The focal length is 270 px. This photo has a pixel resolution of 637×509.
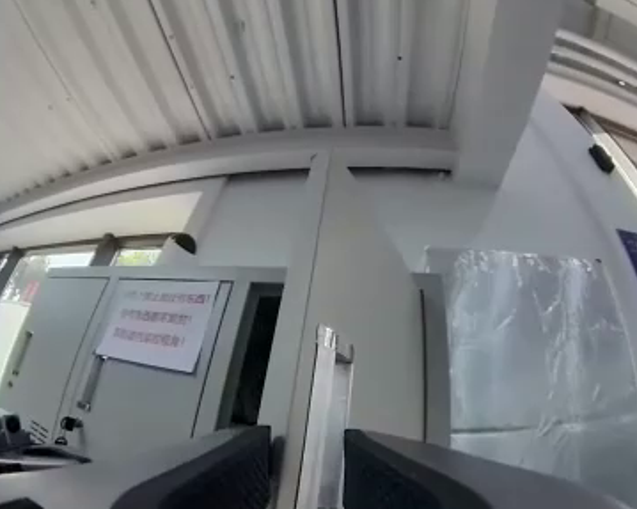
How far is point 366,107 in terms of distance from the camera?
4.014 feet

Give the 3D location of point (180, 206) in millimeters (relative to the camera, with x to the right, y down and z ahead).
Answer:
(-767, -284, 1410)

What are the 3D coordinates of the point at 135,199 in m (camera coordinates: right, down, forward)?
(-1.056, -0.350, 1.394)

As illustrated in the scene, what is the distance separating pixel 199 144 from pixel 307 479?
1617 millimetres

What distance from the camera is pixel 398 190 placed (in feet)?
3.812

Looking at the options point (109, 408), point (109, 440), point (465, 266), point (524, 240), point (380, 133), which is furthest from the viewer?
point (380, 133)

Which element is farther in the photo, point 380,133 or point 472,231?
point 380,133

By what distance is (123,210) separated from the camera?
1.444 meters

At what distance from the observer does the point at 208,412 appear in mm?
297

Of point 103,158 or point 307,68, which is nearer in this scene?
point 307,68

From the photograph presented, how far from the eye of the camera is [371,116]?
1.254m

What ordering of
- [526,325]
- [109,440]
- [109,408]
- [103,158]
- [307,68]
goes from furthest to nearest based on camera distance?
[103,158] > [307,68] > [526,325] > [109,408] > [109,440]

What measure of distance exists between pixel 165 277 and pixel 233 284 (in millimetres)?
141

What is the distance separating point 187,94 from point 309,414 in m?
1.537

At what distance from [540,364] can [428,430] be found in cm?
26.6

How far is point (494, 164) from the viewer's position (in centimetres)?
104.1

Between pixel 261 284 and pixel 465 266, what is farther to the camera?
pixel 465 266

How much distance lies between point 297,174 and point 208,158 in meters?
0.453

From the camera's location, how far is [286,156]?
4.068 ft

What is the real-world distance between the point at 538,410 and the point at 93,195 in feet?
7.495

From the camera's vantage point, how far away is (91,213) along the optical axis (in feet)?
4.845

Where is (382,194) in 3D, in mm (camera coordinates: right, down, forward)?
(276, -265, 1158)

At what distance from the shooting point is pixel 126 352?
360mm
